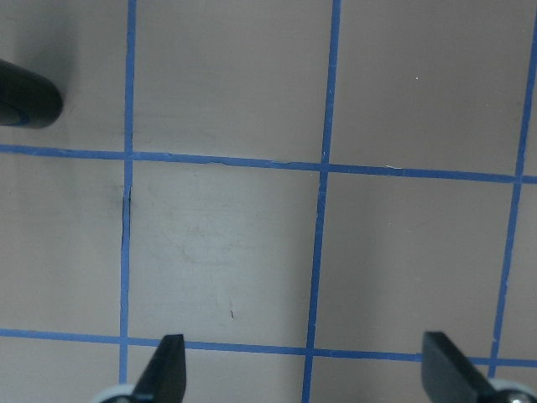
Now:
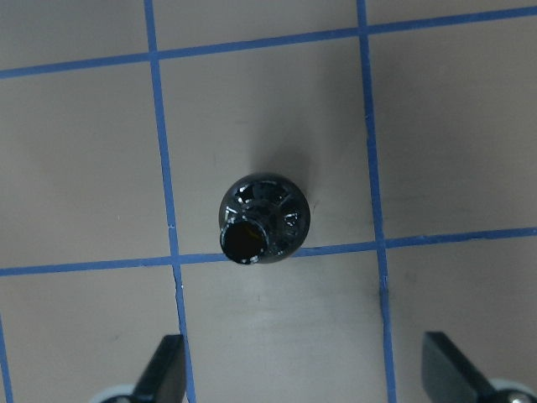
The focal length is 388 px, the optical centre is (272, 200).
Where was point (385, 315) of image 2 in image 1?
[126, 222]
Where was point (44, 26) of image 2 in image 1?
out of view
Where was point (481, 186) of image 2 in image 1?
[224, 115]
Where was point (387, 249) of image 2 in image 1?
[134, 161]
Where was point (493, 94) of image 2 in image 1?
[245, 32]
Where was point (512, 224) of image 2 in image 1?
[248, 155]
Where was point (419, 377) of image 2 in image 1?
[150, 284]
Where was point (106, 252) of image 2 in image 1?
out of view
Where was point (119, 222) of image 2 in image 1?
out of view
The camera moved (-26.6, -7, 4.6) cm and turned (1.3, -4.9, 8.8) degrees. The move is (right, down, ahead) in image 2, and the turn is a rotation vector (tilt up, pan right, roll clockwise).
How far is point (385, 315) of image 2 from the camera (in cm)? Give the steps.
Same point in image 1: (126, 222)
Lens distortion: small
Without the rotation = (126, 222) rotated by (-1.3, 4.9, -8.8) degrees = (168, 249)
Parallax in x = 168 − 385 = -217 px
Pixels from centre = 168 − 272 = -104 px
Depth = (focal length × move right − pixels from centre × move ahead) ÷ parallax = (388 × (-26.6) − (-104) × 4.6) ÷ (-217) = (-10320.8 − (-478.4)) ÷ (-217) = -9842.4 ÷ (-217) = 45.4 cm
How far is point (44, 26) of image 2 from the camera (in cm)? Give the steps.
Same point in image 1: out of view, so can't triangulate
Depth ≈ 45.2 cm
